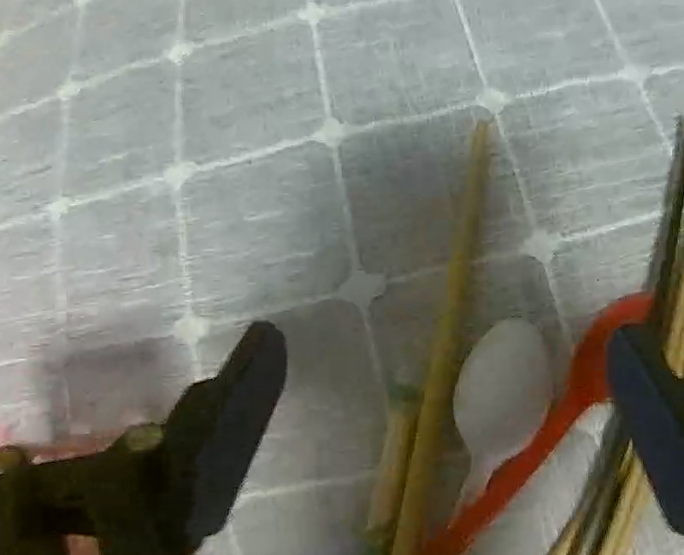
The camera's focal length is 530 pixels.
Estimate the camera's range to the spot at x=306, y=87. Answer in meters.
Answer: 0.229 m
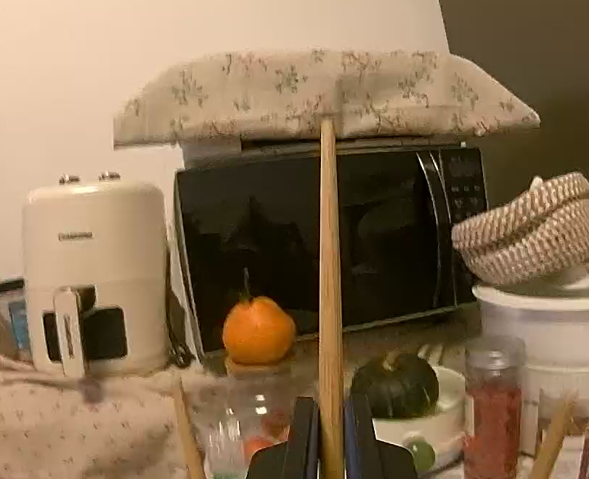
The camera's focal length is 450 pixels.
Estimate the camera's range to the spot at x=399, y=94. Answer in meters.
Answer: 0.592 m
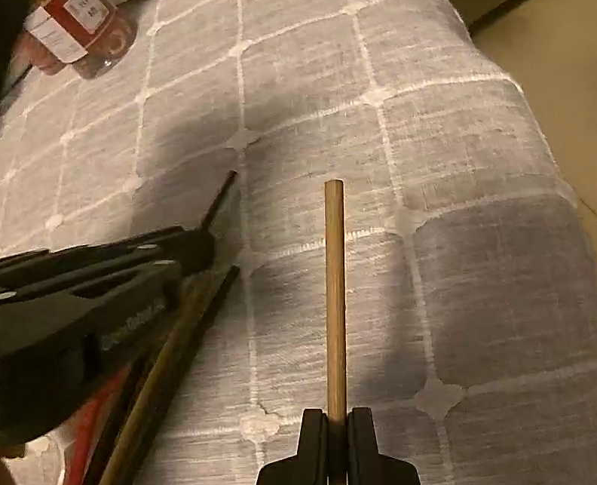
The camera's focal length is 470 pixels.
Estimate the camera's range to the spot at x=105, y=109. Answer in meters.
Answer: 0.300 m
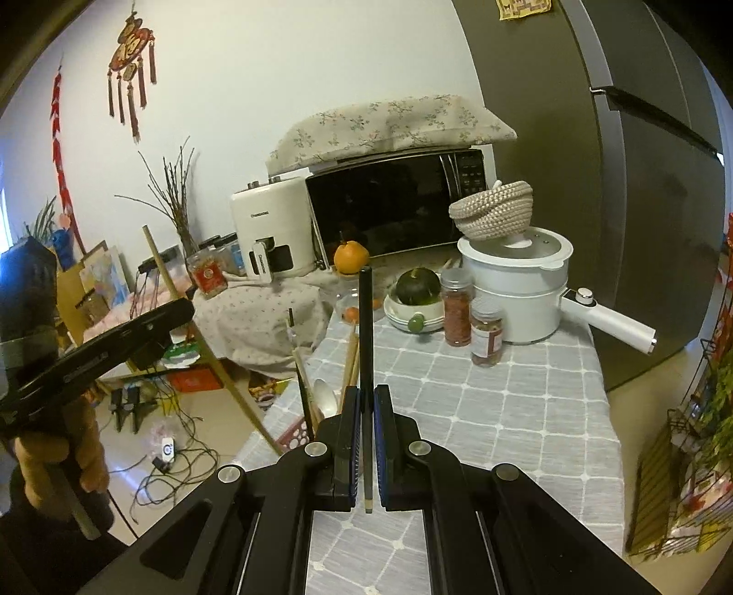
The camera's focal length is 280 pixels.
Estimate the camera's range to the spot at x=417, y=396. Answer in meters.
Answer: 0.460 m
